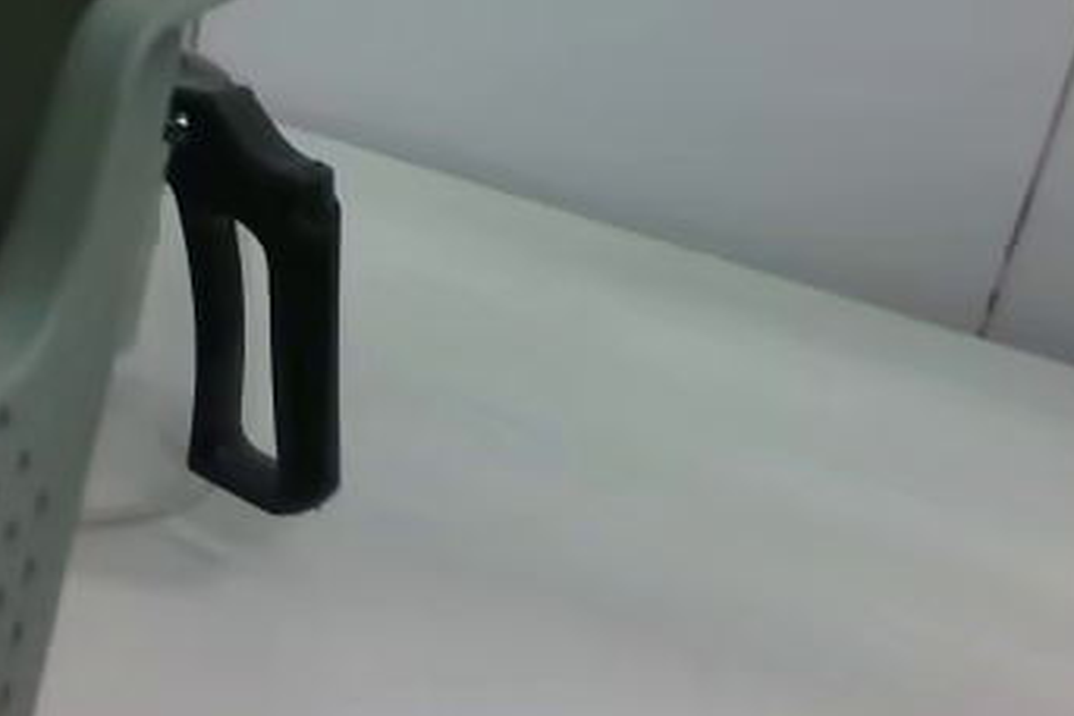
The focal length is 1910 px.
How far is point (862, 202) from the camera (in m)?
0.847
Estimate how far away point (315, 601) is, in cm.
49.2
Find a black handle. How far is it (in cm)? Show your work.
Position in the image: (240, 177)
Edge pixels: (255, 98), (255, 504)
Span in the image = 504 - 98 = 406 px
True span ≈ 10.4 cm
Distance from the camera = focal length · true span / span in the image = 1910 · 10.4 / 406 = 48.9 cm
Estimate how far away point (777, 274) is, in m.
0.867
